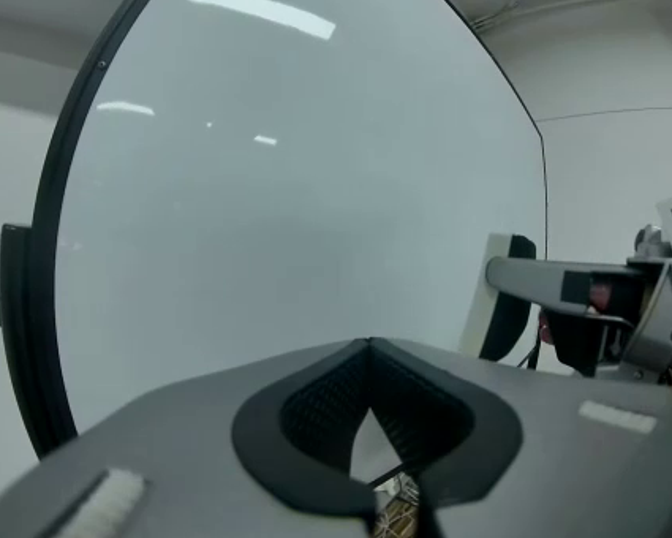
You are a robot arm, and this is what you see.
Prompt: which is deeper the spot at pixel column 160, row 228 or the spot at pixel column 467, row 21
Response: The spot at pixel column 467, row 21.

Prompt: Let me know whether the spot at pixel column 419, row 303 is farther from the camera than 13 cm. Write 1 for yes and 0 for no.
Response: 1

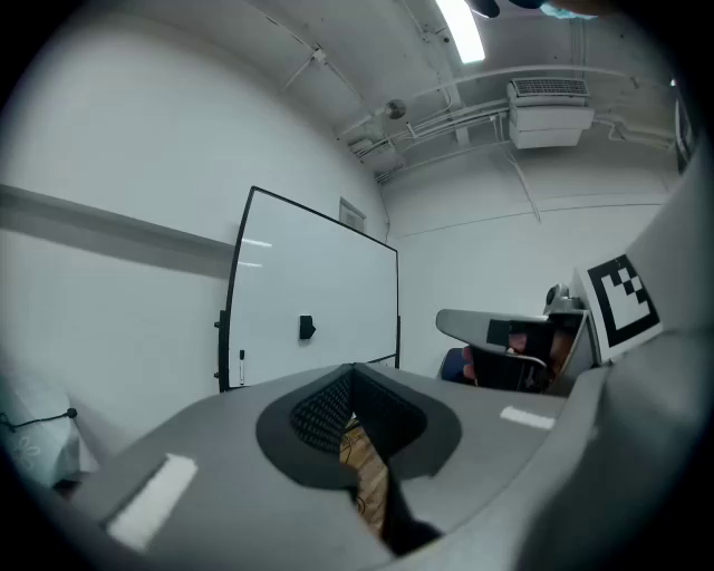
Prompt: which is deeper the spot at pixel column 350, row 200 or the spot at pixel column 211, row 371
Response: The spot at pixel column 350, row 200.

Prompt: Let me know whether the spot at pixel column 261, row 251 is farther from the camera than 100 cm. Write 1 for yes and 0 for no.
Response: 0

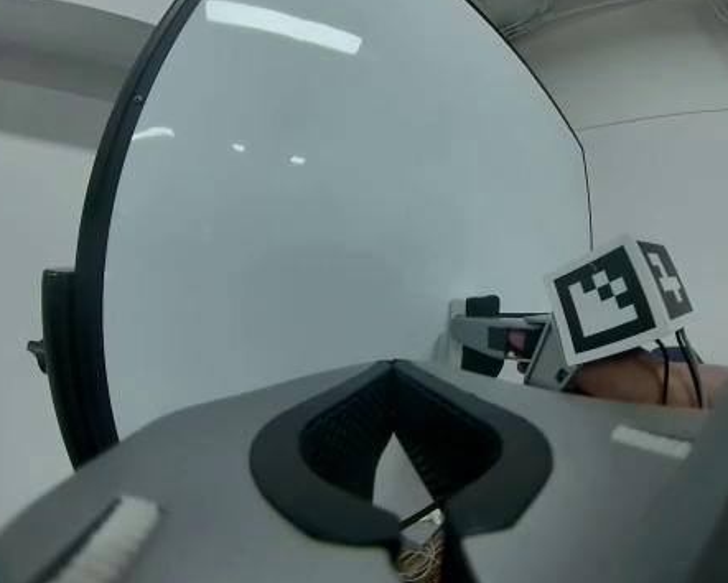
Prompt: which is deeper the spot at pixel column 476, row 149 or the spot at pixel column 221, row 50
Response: The spot at pixel column 476, row 149.

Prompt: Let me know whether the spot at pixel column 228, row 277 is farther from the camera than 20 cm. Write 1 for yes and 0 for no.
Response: 0

